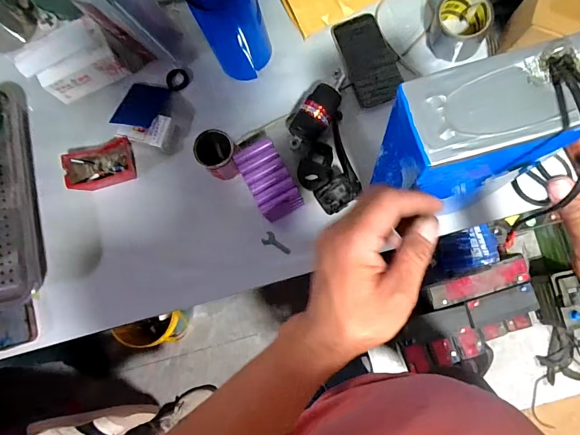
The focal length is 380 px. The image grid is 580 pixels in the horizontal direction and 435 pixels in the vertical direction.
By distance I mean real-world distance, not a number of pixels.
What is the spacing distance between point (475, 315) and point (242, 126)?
0.74m

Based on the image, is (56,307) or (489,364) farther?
(489,364)

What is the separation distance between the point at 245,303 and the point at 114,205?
75.5 centimetres

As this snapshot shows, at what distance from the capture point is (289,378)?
0.29m

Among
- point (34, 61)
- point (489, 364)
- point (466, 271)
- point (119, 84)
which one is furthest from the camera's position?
point (489, 364)

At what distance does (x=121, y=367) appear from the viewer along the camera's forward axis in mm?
1439

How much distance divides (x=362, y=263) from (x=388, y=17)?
1.893 ft

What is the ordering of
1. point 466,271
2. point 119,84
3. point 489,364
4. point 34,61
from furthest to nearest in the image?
point 489,364, point 466,271, point 119,84, point 34,61

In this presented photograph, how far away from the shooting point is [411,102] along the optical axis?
0.28m

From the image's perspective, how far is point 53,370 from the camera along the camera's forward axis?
4.235 feet

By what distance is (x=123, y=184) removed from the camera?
2.268ft

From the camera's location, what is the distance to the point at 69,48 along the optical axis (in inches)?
25.64

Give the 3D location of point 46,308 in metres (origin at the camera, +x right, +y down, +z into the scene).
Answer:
(-0.399, 0.151, 0.662)

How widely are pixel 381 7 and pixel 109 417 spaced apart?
1051mm

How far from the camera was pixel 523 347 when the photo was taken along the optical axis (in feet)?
3.98

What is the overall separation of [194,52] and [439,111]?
558mm

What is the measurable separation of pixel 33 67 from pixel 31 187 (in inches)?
7.67

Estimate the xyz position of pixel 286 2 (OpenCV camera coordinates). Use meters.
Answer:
(-0.002, -0.368, 0.675)

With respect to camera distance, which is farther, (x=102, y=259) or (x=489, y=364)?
(x=489, y=364)

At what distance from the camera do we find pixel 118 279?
2.330ft

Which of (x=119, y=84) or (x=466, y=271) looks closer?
(x=119, y=84)

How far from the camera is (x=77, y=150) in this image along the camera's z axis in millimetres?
697

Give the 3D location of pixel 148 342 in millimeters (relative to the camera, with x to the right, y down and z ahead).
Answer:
(-461, 417, 1293)
